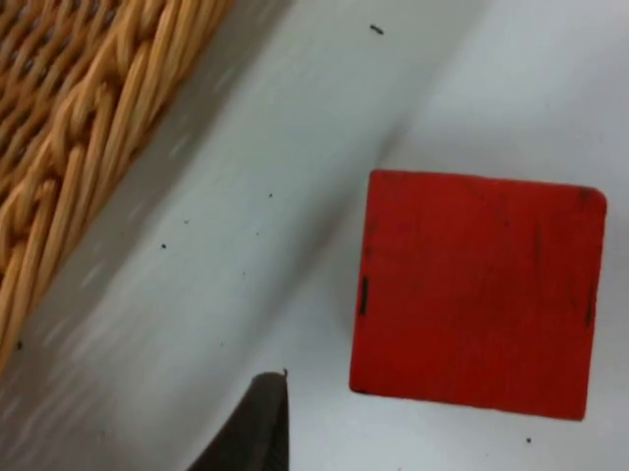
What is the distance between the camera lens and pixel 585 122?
17.0cm

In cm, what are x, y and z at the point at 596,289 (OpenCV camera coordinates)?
(5.7, 0.8, 12.2)

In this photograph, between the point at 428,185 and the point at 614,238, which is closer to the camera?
the point at 428,185

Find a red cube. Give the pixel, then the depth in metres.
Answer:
(477, 294), 0.125 metres

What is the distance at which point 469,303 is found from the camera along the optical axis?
125mm

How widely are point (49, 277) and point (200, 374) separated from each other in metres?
0.069

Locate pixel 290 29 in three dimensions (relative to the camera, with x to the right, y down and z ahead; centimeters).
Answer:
(-0.7, -6.6, 17.9)

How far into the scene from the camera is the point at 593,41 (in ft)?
0.558

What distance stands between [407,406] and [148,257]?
0.090m

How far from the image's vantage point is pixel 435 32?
0.174 meters

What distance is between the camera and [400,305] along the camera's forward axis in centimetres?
12.6

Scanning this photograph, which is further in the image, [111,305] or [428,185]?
[111,305]

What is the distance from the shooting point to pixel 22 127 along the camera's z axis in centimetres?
17.6

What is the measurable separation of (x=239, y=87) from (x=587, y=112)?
0.100 metres

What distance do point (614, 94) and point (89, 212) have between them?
14.3 cm

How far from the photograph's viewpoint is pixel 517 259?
0.124 metres

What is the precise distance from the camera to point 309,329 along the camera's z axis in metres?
0.179
